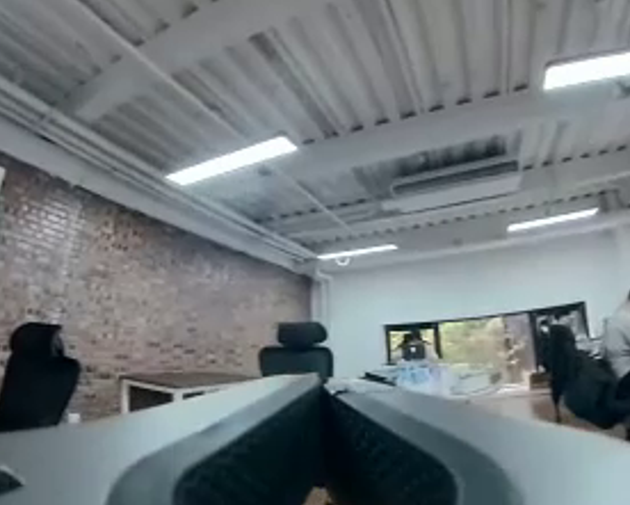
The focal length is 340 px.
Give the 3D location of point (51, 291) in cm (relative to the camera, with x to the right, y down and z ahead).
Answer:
(-213.0, 36.6, 243.3)

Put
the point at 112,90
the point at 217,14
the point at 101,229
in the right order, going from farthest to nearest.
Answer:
the point at 101,229
the point at 112,90
the point at 217,14

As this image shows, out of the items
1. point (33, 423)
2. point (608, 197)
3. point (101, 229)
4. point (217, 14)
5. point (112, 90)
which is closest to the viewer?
point (33, 423)

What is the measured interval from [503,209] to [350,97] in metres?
3.290

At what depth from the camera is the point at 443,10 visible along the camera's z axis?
5.696 feet

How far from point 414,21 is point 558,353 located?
2.374 m

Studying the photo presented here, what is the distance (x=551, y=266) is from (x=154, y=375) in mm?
5363

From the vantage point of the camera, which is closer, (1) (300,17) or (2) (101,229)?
(1) (300,17)

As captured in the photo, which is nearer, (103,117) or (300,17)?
(300,17)

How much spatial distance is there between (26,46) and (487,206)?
5.422 metres

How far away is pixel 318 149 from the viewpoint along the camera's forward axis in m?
3.209

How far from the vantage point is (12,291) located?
213.8cm

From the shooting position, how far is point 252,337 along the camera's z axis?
4.921 metres

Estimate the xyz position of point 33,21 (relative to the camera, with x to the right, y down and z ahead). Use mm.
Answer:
(-1907, -1467, 1607)

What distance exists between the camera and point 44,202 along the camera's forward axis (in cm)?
242.6

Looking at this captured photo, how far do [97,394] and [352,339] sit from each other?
403.2cm

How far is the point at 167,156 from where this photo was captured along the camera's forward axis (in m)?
3.428

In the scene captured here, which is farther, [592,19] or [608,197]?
[608,197]

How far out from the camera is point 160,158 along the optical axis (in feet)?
11.414

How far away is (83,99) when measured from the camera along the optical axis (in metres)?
2.178

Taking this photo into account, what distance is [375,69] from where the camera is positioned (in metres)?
2.285

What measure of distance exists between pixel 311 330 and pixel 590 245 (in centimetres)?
479.5

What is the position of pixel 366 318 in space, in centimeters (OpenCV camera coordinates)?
(85.4, 111.9, 575.4)
